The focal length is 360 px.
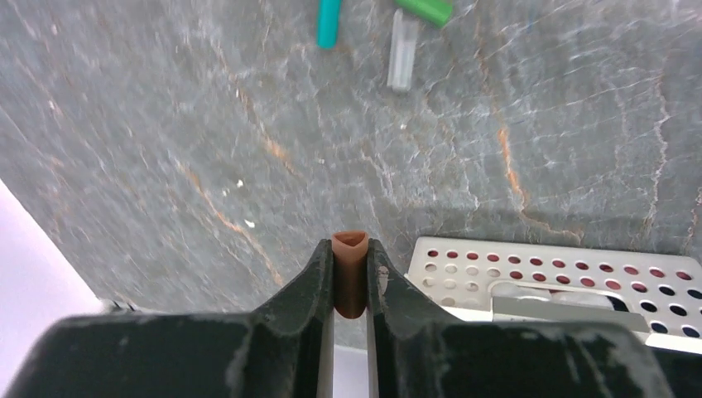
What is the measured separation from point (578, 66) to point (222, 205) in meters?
0.30

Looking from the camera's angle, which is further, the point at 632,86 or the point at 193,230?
the point at 193,230

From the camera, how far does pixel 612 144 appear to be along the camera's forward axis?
0.22 meters

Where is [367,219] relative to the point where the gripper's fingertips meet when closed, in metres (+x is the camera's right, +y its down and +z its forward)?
(0.011, -0.002, 0.155)

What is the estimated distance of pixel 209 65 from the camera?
0.26 meters

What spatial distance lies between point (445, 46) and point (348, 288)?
158mm

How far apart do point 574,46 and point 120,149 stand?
0.37m

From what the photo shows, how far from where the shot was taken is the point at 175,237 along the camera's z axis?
39.3 centimetres

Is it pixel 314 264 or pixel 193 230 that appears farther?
pixel 193 230

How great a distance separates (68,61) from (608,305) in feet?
1.42

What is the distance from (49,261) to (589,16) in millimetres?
653

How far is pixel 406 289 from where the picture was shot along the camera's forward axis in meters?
0.09

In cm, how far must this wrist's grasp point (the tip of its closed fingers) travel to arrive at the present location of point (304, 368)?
9.5

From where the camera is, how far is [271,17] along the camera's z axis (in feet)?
0.74

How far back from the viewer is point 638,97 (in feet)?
0.65

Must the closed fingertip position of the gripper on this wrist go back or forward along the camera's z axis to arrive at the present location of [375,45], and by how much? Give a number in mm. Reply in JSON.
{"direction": "forward", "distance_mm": 70}

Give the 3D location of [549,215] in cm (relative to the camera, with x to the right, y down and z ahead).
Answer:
(14.0, 1.1, 25.8)

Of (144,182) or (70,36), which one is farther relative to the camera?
(144,182)

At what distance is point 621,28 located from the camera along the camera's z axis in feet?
0.60

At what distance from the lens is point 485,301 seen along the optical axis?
22.2 cm

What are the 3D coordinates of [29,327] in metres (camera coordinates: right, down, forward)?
(-0.442, 0.172, 0.479)

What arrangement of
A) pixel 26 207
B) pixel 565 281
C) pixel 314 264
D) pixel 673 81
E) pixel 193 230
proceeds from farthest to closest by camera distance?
1. pixel 26 207
2. pixel 193 230
3. pixel 565 281
4. pixel 673 81
5. pixel 314 264

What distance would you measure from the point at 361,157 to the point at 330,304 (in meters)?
0.18

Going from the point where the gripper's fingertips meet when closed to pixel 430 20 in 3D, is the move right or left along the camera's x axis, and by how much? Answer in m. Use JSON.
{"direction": "right", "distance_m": 0.043}

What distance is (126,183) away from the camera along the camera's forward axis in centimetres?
35.9

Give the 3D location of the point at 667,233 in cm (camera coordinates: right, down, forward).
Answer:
(21.3, 2.3, 24.3)

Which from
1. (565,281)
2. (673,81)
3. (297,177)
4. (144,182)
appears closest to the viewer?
(673,81)
